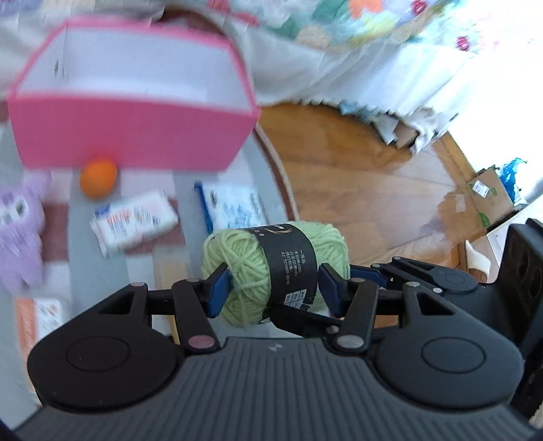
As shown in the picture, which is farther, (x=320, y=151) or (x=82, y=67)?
(x=320, y=151)

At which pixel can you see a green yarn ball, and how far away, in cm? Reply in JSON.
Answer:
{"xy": [272, 268], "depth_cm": 14.3}

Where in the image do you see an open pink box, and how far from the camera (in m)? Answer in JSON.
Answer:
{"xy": [136, 136], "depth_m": 0.234}

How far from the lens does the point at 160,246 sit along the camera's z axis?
0.253 meters

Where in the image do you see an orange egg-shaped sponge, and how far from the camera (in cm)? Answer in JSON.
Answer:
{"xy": [98, 178], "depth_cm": 21.7}

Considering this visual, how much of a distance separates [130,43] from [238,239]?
0.373 meters

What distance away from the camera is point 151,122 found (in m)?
0.227

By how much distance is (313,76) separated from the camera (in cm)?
47.4

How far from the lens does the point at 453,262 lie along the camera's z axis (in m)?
0.681

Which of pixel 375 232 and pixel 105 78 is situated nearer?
pixel 105 78

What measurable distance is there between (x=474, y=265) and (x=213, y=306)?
35.38 inches

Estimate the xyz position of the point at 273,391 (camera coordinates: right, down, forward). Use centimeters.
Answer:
(0.0, 3.9, 4.4)

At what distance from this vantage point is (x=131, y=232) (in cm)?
22.2

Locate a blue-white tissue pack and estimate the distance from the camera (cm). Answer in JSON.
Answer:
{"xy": [234, 207], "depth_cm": 30.9}

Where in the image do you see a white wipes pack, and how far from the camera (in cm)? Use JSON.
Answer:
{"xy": [136, 226], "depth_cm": 22.8}

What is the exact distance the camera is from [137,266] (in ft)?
0.749

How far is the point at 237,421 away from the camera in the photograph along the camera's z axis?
0.036 m

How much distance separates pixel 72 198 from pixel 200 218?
16.0cm

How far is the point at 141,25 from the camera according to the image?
0.268 m

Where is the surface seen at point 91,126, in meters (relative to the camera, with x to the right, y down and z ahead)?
(-0.184, -0.084, 0.195)

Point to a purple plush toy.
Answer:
(17, 217)

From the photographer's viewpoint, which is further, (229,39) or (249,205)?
(229,39)

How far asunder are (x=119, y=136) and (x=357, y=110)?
26.64 inches
